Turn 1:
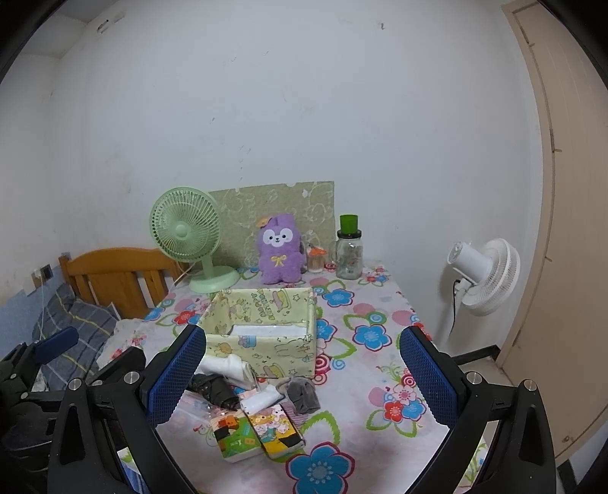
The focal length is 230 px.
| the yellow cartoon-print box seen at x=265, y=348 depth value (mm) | 333 |
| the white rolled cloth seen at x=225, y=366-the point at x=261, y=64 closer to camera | white rolled cloth seen at x=225, y=366 |
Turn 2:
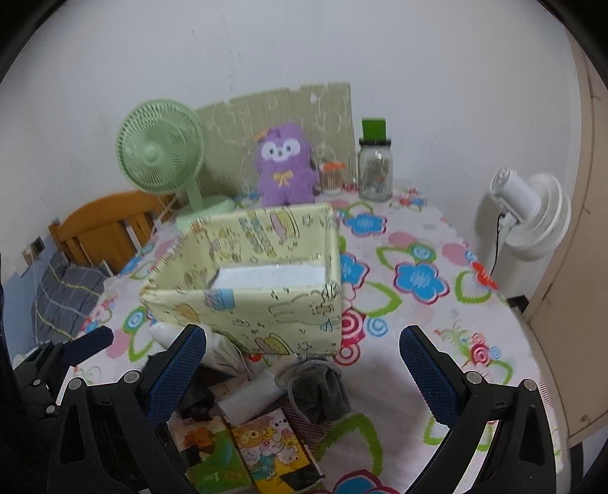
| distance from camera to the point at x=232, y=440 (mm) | 145 |
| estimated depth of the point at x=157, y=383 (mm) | 62 |
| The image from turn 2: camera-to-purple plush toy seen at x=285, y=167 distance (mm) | 494 |
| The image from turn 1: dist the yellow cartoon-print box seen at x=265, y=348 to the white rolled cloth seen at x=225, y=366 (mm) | 68 |
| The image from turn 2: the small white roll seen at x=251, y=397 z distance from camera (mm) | 178 |
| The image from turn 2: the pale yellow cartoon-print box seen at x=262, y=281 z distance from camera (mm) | 321 |
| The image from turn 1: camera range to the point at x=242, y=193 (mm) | 753 |
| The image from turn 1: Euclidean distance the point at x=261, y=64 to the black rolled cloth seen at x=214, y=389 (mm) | 900 |
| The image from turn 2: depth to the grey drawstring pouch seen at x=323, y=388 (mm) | 154 |
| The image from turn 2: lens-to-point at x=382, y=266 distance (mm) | 329 |
